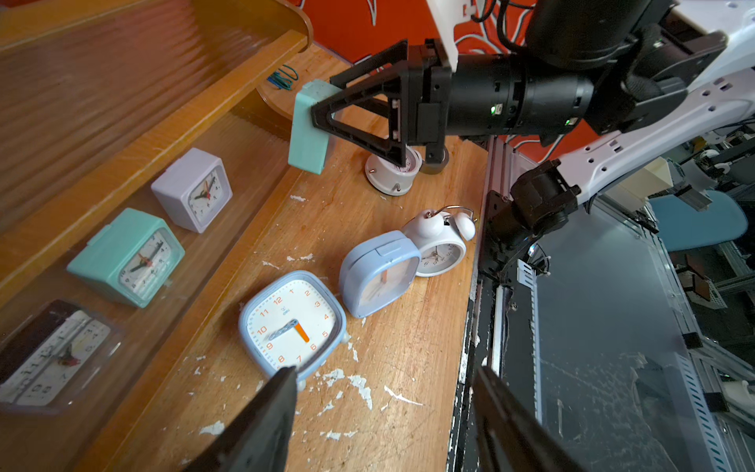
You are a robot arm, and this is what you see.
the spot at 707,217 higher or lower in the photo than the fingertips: higher
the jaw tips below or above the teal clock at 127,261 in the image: below
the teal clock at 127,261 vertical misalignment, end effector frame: down 26 millimeters
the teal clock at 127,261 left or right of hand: left
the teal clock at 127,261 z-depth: 205 millimeters
